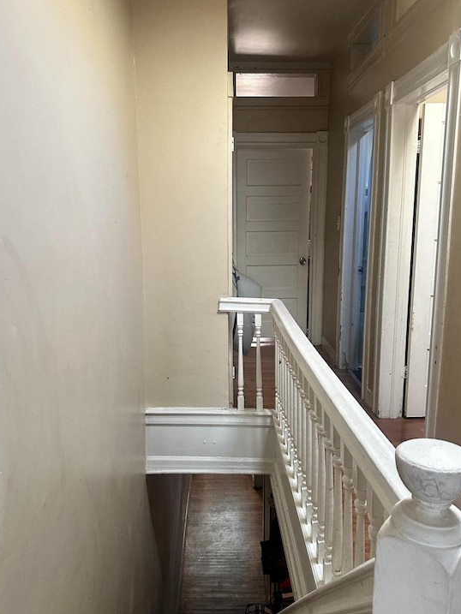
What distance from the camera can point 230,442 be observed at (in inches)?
115

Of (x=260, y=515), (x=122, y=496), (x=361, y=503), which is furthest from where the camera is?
(x=260, y=515)

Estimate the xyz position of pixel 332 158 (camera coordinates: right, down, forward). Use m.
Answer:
(0.98, -1.41, 4.76)

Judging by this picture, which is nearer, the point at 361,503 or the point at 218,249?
the point at 361,503

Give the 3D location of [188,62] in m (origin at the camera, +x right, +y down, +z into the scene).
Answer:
(-0.21, -1.25, 2.55)

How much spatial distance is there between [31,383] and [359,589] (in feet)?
2.65

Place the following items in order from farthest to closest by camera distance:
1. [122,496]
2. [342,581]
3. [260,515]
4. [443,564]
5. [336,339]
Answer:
[260,515]
[336,339]
[122,496]
[342,581]
[443,564]

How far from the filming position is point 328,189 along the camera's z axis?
494cm

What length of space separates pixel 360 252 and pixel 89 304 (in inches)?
126

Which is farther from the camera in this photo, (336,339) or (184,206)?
(336,339)

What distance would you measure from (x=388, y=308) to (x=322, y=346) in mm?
1859

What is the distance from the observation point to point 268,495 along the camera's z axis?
4900 mm

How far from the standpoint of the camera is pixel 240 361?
286 cm

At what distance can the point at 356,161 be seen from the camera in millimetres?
4172

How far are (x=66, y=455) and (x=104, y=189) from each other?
3.16ft

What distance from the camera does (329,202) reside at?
4898 mm

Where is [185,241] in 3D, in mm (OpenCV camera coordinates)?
(-248, -357, 2727)

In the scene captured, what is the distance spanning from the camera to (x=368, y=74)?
11.8 ft

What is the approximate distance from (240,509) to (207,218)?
397 cm

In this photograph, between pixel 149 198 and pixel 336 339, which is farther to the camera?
pixel 336 339

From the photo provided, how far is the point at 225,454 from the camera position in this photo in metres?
2.95

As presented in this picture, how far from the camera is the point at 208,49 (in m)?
2.54

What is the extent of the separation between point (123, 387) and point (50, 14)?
56.6 inches
